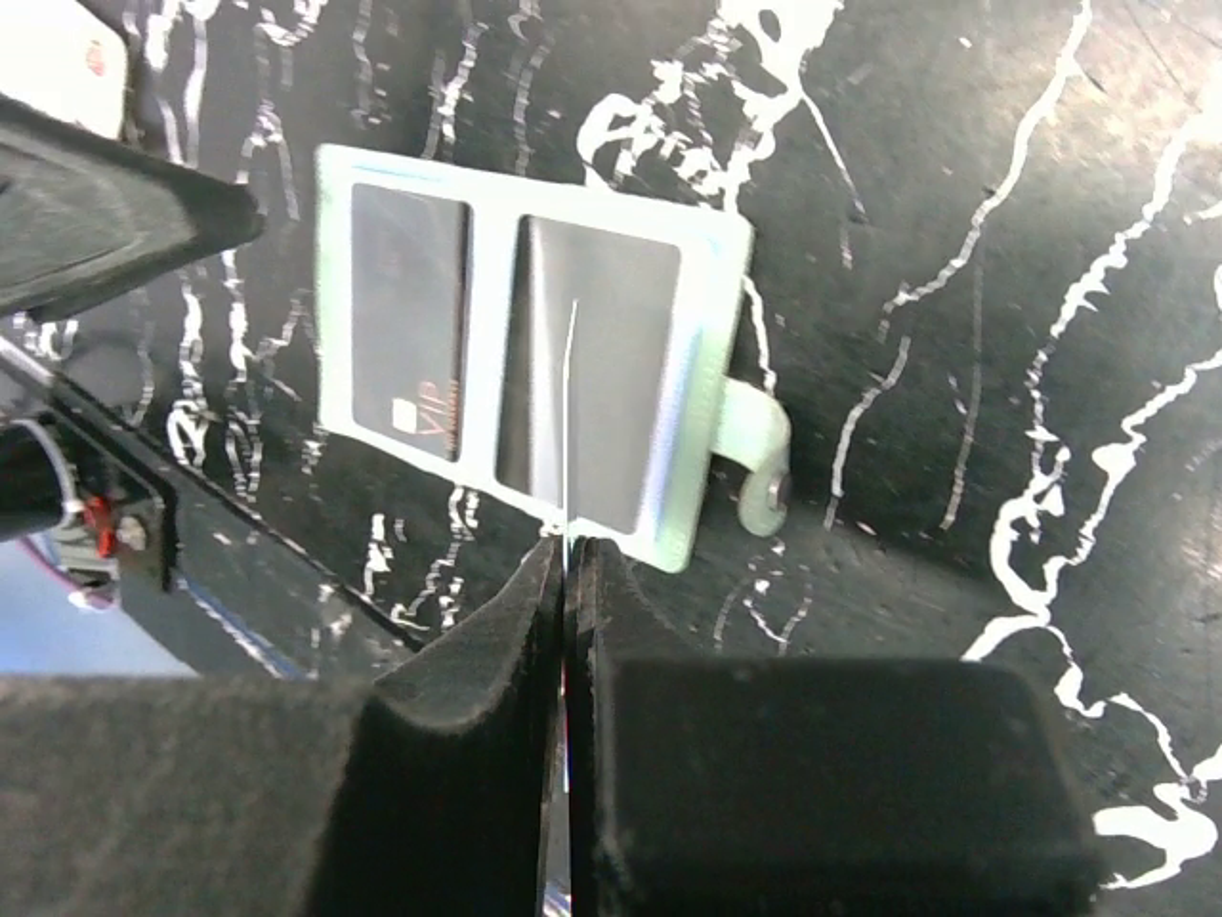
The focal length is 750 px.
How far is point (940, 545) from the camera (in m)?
0.187
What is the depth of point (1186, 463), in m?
0.156
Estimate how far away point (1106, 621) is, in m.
0.172
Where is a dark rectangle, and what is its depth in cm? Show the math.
Position in the image: (409, 237)
Edges: (405, 443), (410, 192)
Size in pixels = sqrt((410 - 405)^2 + (443 - 192)^2) = 251 px
Real size: about 8.7 cm
Depth = focal length * real size / size in pixels = 750 * 8.7 / 251 = 26.0 cm
